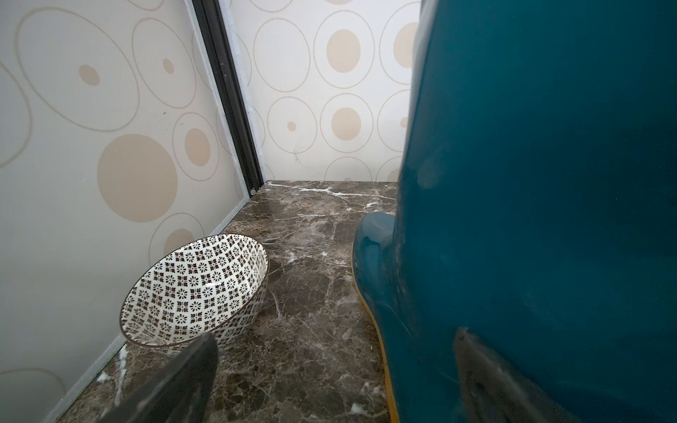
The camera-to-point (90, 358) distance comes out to 10.1 in.
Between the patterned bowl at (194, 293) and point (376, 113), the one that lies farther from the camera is point (376, 113).
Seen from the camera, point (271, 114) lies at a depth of 18.8 in.
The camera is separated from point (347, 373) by 7.7 in.
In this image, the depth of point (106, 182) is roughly 10.5 in.
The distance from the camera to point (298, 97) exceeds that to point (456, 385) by 13.4 in.
